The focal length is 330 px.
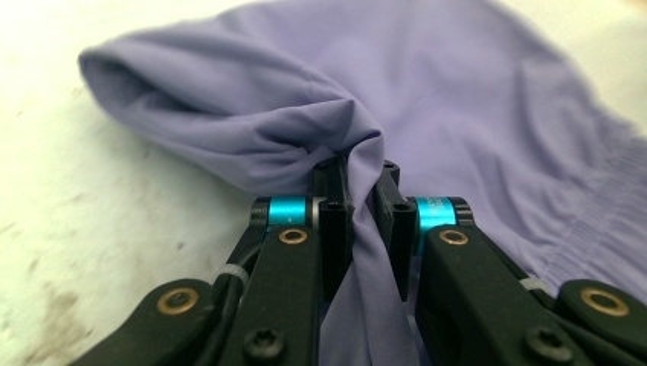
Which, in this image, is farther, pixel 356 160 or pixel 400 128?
pixel 400 128

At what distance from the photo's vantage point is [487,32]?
0.591 feet

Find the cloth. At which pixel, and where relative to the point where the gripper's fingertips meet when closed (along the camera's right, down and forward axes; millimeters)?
(458, 99), offset (51, -45, 35)

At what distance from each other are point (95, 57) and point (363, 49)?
4.25 inches

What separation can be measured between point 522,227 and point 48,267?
0.15 m

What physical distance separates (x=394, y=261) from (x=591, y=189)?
10.5cm

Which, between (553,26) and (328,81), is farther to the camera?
(553,26)

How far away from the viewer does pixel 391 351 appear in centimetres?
7.7

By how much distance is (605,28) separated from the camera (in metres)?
0.24

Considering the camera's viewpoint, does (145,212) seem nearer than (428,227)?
No

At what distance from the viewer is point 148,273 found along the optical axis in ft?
0.32

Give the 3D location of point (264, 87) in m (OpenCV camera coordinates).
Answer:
(-0.019, -0.031, 0.109)

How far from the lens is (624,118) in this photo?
0.592 ft

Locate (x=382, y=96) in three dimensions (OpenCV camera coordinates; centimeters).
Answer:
(2.4, -3.6, 13.7)

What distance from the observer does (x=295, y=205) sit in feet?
0.28

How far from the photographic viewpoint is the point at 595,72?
0.20 meters

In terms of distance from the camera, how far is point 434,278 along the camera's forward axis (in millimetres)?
70

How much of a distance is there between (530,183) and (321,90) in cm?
8.6
